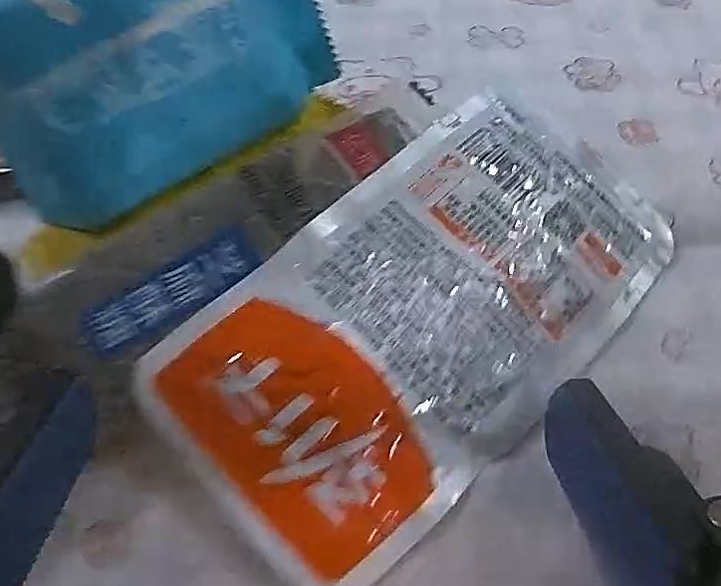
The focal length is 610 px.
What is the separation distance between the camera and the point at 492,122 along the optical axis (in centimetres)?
15.7

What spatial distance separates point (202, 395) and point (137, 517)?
3.6cm

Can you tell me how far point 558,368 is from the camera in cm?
13.8

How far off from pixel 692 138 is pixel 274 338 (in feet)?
0.46

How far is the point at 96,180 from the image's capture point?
0.14 metres

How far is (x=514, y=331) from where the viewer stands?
0.14 metres

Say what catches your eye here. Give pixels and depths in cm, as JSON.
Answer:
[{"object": "white tablecloth", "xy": [716, 16], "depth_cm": 19.9}, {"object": "orange label", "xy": [297, 442], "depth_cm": 12.6}, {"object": "puffy blue bag", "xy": [138, 66], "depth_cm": 12.7}]

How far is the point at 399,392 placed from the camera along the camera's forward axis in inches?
5.17

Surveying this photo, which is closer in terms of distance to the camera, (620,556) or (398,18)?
(620,556)

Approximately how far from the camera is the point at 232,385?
12.9cm

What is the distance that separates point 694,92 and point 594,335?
10.3 cm

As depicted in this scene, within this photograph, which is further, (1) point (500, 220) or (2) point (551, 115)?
(2) point (551, 115)

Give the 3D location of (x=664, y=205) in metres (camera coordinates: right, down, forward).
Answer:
(0.087, -0.022, 0.158)

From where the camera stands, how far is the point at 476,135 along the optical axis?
0.504 feet

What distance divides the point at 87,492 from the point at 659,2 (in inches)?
10.26

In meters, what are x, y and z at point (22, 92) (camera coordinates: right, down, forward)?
(-0.076, -0.044, 0.117)

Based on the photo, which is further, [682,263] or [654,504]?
[682,263]

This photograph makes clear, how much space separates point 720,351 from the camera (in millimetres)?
133
